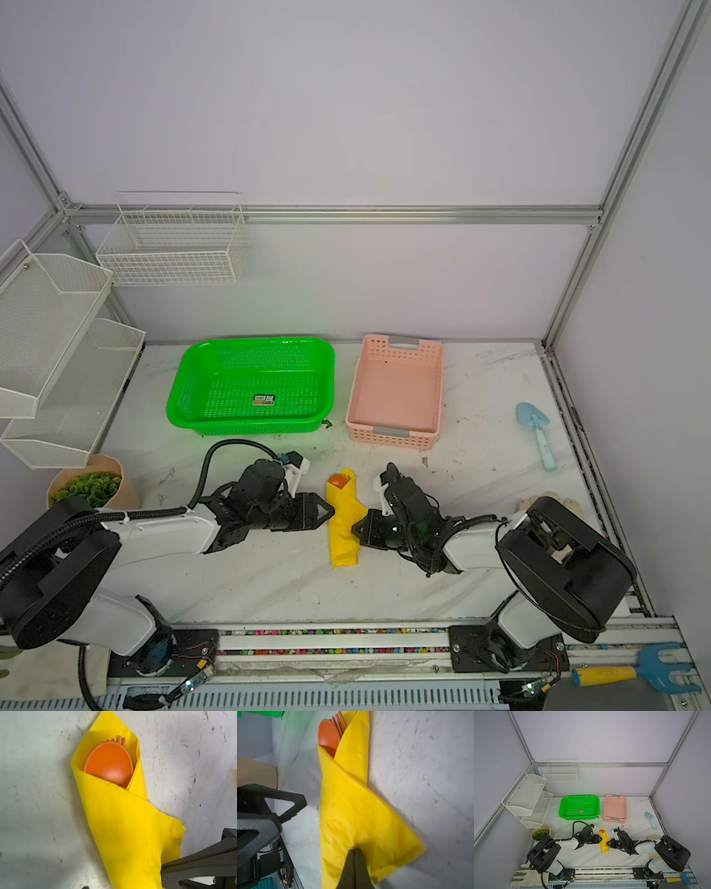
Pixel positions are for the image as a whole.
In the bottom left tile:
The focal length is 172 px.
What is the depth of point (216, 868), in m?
0.144
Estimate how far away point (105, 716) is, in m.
0.136
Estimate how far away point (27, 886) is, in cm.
9.9
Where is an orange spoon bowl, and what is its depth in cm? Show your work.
Location: (108, 765)
Edges: (92, 750), (133, 766)
Span in the image = √((133 − 92)² + (766 − 750)²) = 44 px
Physical span ≈ 3.2 cm
Depth = focal length × physical span / span in the image = 172 × 3.2 / 44 = 12.5 cm
